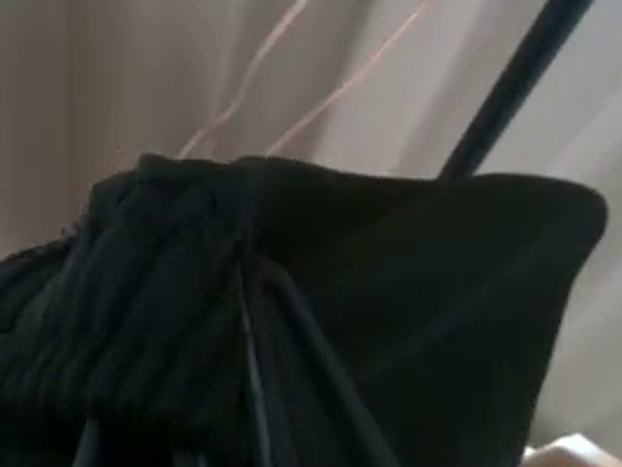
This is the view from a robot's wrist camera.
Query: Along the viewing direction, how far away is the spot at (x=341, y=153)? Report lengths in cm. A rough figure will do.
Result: 85 cm
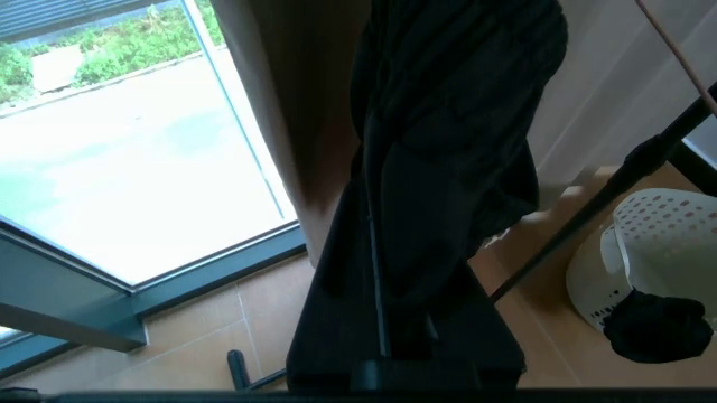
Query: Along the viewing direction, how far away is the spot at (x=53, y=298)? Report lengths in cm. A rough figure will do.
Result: 84 cm
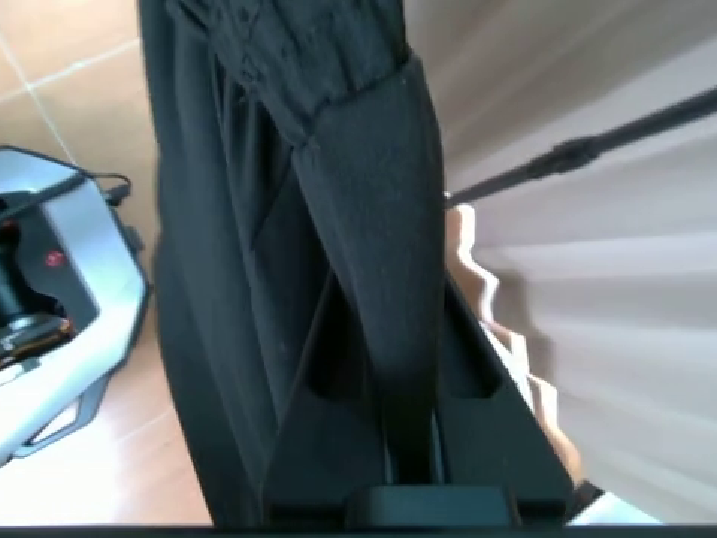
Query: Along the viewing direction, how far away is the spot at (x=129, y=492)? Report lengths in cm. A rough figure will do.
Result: 109 cm
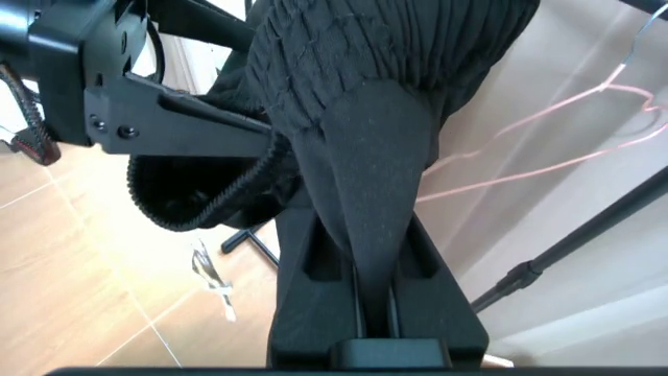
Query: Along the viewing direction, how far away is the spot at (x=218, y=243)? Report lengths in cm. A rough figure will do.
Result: 135 cm
